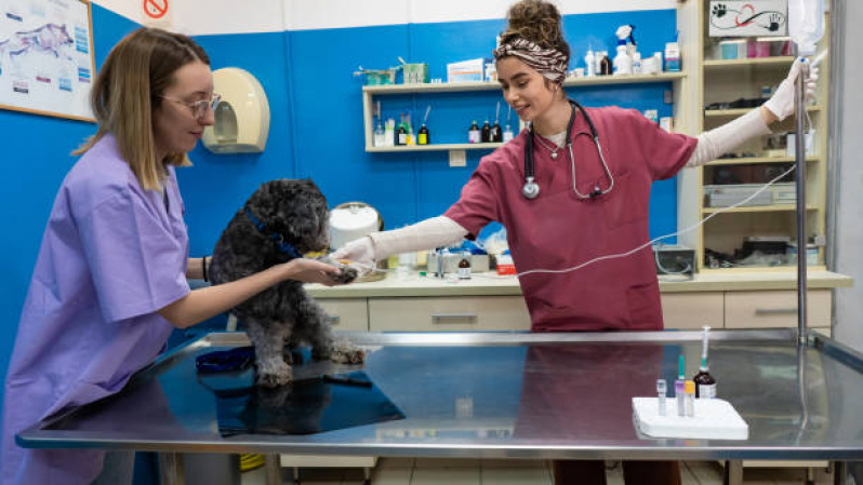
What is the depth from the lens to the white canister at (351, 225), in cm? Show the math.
Edge pixels: (328, 235), (379, 213)
Real size across the view ≈ 28.7 cm
Size in pixels = √((379 − 328)² + (235 − 213)²) = 56 px
Focal length ≈ 570 px
Distance from the camera = focal length × real size ÷ size in pixels = 570 × 28.7 ÷ 56 = 292.1 cm
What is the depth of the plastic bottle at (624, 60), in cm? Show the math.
Edge pixels: (623, 45), (623, 74)
Real size across the view ≈ 15.6 cm
Size in pixels = 74 − 45 = 29 px
Distance from the camera = focal length × real size ÷ size in pixels = 570 × 15.6 ÷ 29 = 306.6 cm
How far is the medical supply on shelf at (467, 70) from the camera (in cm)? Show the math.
Edge pixels: (446, 71), (483, 69)
Real size across the view ≈ 20.4 cm
Size in pixels = √((483 − 446)² + (71 − 69)²) = 37 px
Distance from the camera = focal length × real size ÷ size in pixels = 570 × 20.4 ÷ 37 = 314.3 cm
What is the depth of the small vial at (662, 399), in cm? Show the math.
Edge pixels: (662, 378), (662, 416)
Real size across the view ≈ 6.8 cm
Size in pixels = 416 − 378 = 38 px
Distance from the camera = focal length × real size ÷ size in pixels = 570 × 6.8 ÷ 38 = 102.0 cm
